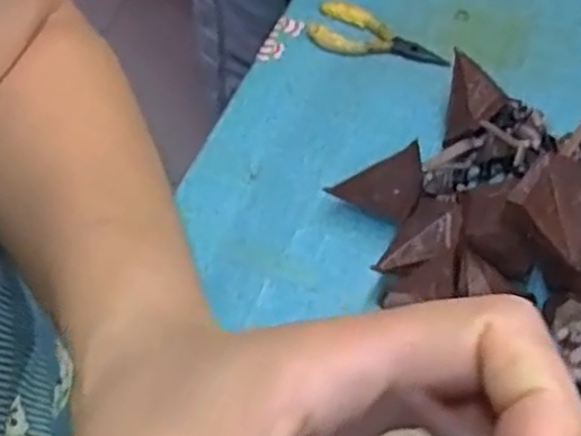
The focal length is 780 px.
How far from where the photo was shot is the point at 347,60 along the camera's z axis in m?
0.692

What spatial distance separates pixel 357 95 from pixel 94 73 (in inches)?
15.00

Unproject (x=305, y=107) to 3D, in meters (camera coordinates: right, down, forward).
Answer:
(0.013, -0.096, 0.675)

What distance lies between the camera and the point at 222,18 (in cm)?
111.6

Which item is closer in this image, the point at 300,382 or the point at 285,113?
the point at 300,382

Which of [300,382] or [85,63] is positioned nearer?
[300,382]

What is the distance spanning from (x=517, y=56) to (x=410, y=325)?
599mm

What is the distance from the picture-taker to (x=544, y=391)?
145 mm

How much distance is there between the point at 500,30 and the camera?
2.343 feet

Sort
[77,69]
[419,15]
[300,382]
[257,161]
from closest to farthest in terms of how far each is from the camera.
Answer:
[300,382]
[77,69]
[257,161]
[419,15]

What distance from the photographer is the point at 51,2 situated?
1.107 feet

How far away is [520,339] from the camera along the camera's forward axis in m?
0.151

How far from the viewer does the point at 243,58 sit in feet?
3.842

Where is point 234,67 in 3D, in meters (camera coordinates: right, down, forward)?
(-0.084, -0.230, 1.193)

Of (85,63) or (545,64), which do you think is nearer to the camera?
(85,63)

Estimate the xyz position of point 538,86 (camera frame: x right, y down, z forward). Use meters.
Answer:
(0.225, -0.120, 0.693)

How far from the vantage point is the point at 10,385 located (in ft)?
1.142

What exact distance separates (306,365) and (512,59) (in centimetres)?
60.2

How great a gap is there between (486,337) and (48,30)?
0.247 m

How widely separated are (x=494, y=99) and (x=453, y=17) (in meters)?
0.144

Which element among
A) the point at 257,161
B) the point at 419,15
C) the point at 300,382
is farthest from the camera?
the point at 419,15

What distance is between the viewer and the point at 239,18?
3.629 feet

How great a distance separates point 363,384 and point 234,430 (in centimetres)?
3.0
